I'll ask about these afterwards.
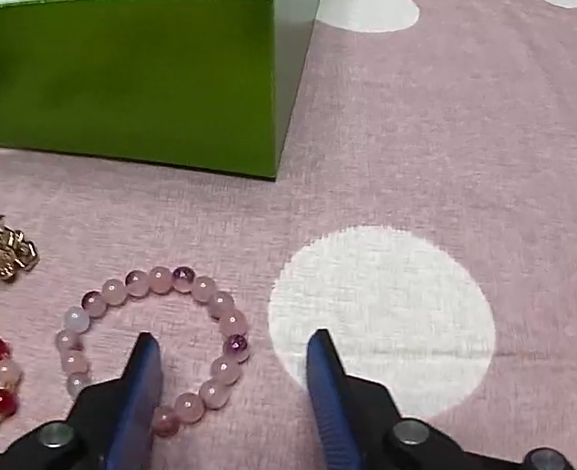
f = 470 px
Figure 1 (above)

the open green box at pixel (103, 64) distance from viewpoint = 14.0 cm
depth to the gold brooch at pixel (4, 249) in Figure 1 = 14.1 cm
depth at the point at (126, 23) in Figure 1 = 12.6 cm
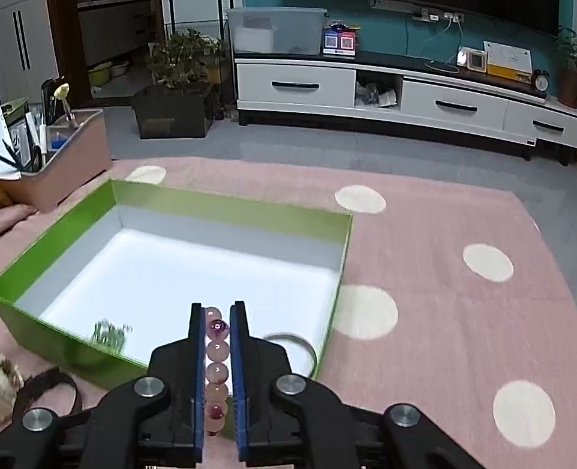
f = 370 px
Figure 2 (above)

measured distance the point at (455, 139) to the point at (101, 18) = 295.0 cm
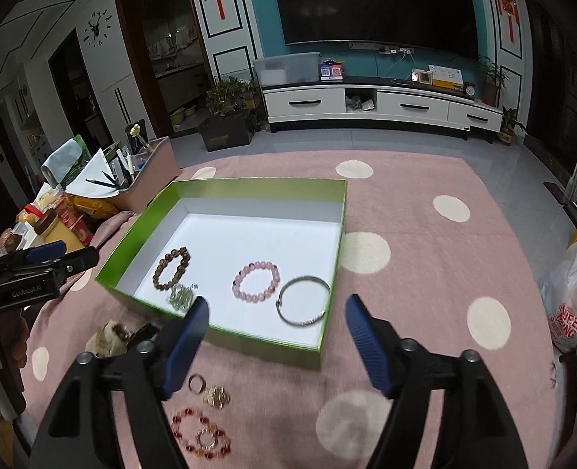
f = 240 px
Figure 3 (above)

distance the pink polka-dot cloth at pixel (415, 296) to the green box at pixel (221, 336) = 20.9 cm
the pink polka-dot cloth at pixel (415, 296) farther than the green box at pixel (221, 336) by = 5.5 cm
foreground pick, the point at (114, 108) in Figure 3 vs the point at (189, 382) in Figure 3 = the point at (189, 382) in Figure 3
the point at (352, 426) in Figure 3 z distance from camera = 14.9 cm
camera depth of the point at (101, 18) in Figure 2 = 253.5 cm
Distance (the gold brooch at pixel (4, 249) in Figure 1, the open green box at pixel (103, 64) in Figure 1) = 7.2 cm
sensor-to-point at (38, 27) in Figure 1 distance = 12.9 cm
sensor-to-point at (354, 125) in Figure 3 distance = 165.0 cm
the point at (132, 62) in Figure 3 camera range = 154.4 cm
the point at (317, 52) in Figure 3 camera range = 126.3 cm
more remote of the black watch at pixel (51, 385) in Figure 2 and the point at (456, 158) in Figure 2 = the point at (456, 158) in Figure 2
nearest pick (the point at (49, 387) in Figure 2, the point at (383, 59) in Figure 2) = the point at (49, 387) in Figure 2
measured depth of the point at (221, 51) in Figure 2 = 182.2 cm
